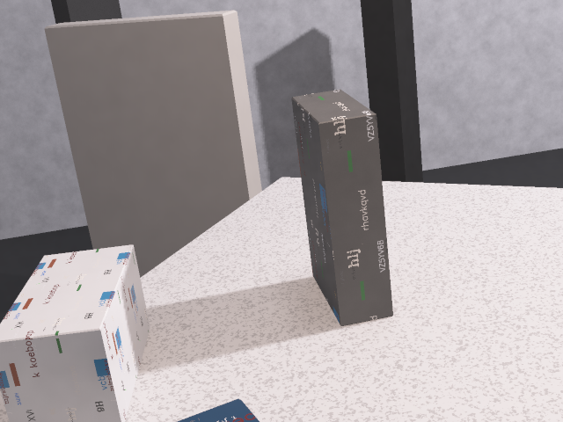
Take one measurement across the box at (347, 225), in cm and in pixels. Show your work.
Actual span ≈ 17.9 cm
Edges: (332, 91), (359, 321)
Span in pixels = √((359 - 332)² + (321 - 91)²) = 232 px
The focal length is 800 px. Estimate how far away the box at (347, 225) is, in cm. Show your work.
Distance = focal length · actual span / span in pixels = 800 · 17.9 / 232 = 61.7 cm
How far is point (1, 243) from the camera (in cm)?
302.7
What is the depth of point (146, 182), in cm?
178.3
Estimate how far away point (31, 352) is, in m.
0.485
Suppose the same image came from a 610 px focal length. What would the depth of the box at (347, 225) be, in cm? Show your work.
Distance = focal length · actual span / span in pixels = 610 · 17.9 / 232 = 47.1 cm
